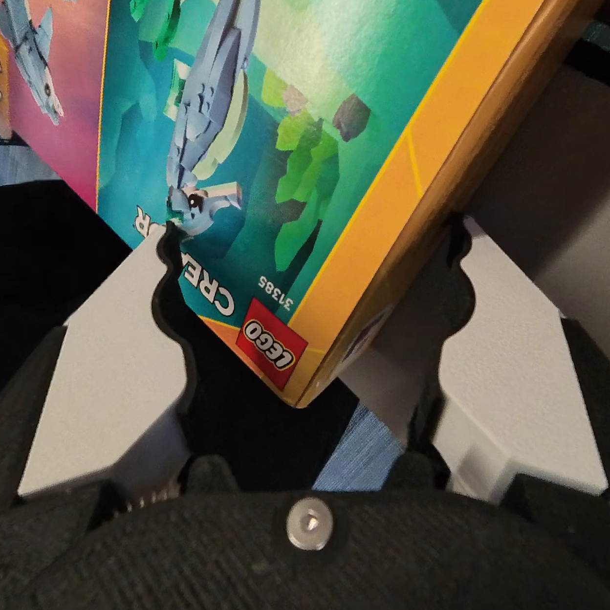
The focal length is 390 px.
Pixel (424, 62) or pixel (382, 319): which one is nearer the camera?
When pixel (424, 62) and pixel (382, 319) are compared by distance to the camera, the closer is pixel (424, 62).

Quick one: depth of pixel (572, 181)?
The camera is separated from pixel (572, 181) by 4.8 inches.

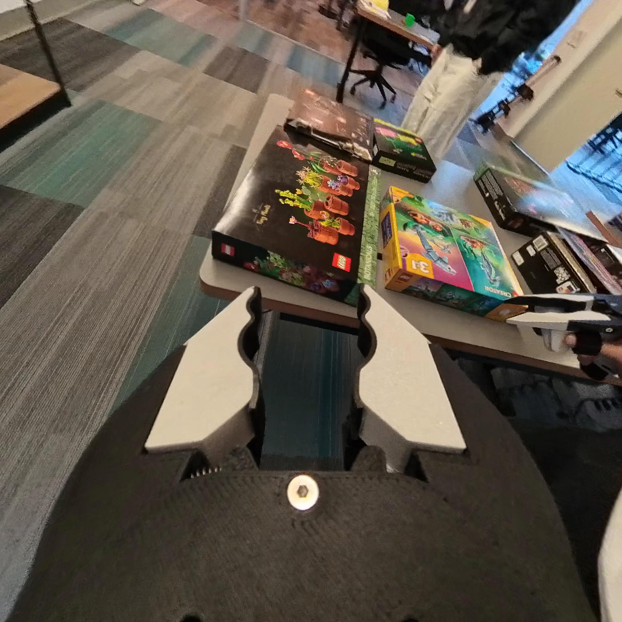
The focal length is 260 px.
Pixel (193, 43) or pixel (450, 362): which one is nearer the camera?
When pixel (193, 43) and pixel (450, 362) are compared by distance to the camera, the closer is pixel (450, 362).

Quick one: depth of pixel (169, 335)?
The camera is separated from pixel (169, 335) by 40.0 inches.

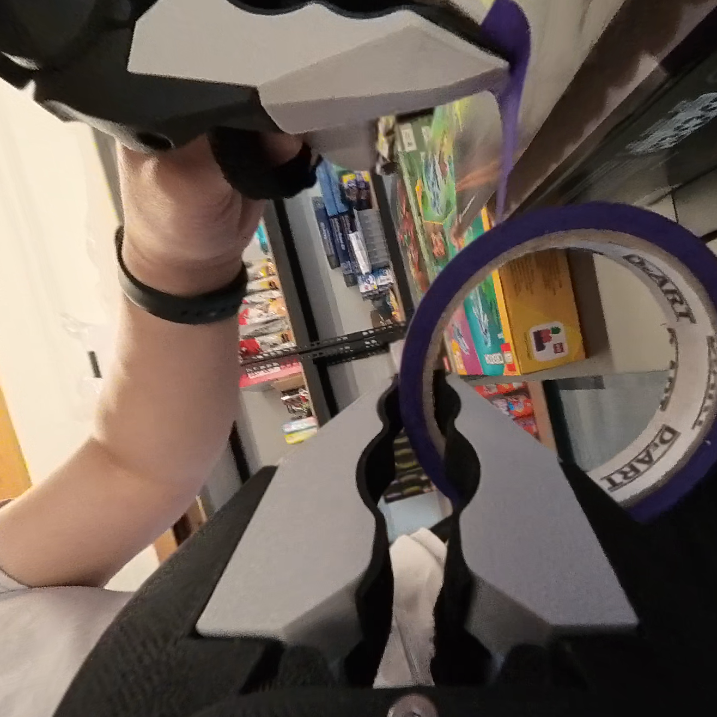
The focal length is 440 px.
Pixel (494, 19) or pixel (84, 705): which one is nearer the camera?
When pixel (494, 19) and pixel (84, 705) are compared by distance to the camera, the closer is pixel (84, 705).

Quick one: depth of pixel (11, 177)?
The camera is separated from pixel (11, 177) by 112.7 inches.

